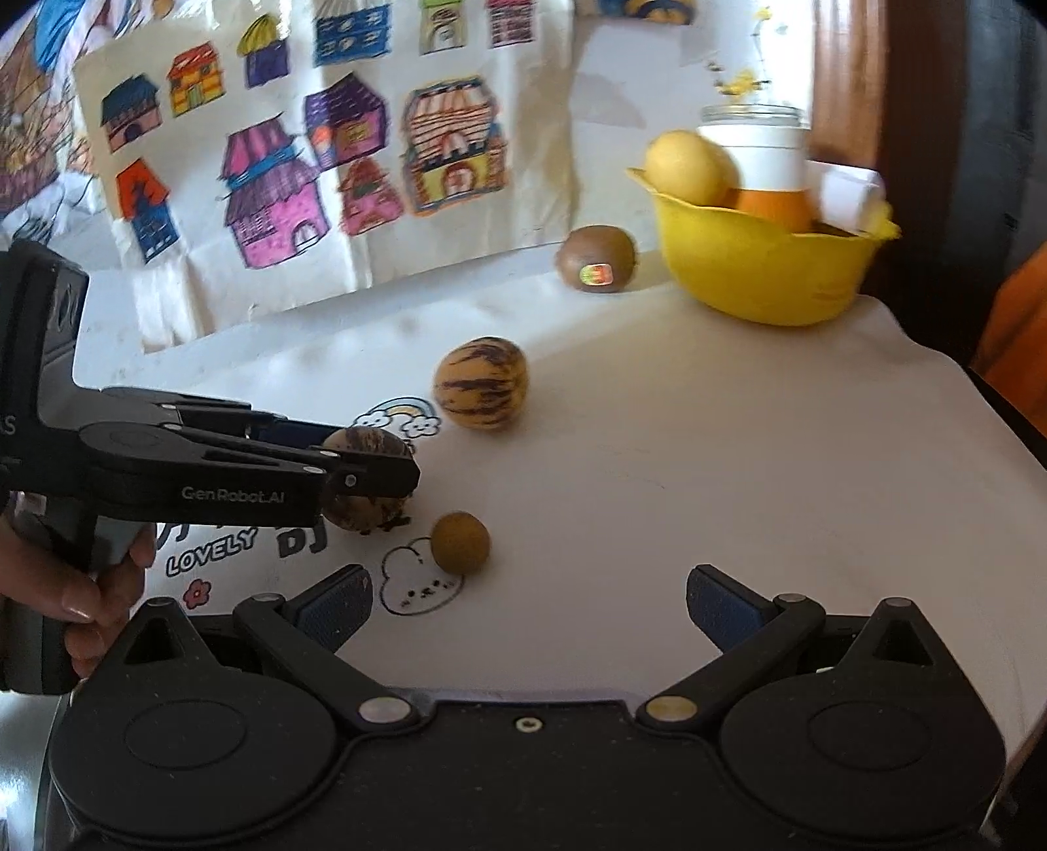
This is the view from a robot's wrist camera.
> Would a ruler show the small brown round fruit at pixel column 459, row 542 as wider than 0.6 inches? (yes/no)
Yes.
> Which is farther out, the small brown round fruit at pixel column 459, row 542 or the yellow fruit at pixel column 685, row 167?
The yellow fruit is deeper.
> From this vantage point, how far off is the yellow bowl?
11.3 inches from the camera.
